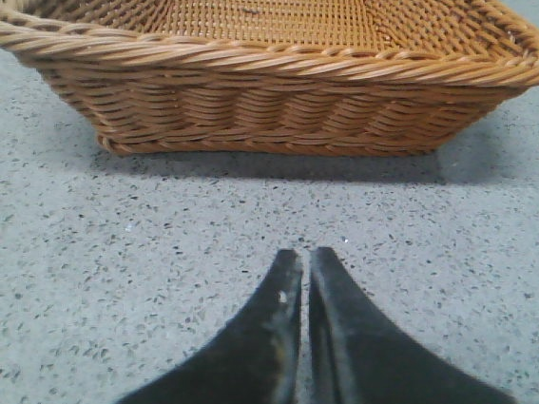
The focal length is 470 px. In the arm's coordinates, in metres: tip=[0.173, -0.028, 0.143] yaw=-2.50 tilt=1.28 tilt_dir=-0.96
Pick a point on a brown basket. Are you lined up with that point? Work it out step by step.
Brown basket: pixel (292, 57)
Going straight down, the gripper lands at: (286, 386)
Gap right in the image ≈ -0.007 m
Gap up in the image ≈ 0.090 m
Image right, in the arm's axes = (cos(yaw), sin(yaw)) = (cos(-2.50), sin(-2.50)) = (-0.801, -0.598)
Image up, in the arm's axes = (-sin(yaw), cos(yaw)) = (0.598, -0.801)
Move = gap right × image right + gap up × image up = -0.007 × (-0.801, -0.598) + 0.090 × (0.598, -0.801) = (0.059, -0.068) m
New position = tip + move = (0.173, -0.028) + (0.059, -0.068) = (0.232, -0.096) m
Distance to move = √(0.059² + (-0.068)²) = 0.090 m
Lined up (within 0.02 m)? 0.090 ≥ 0.02, so no
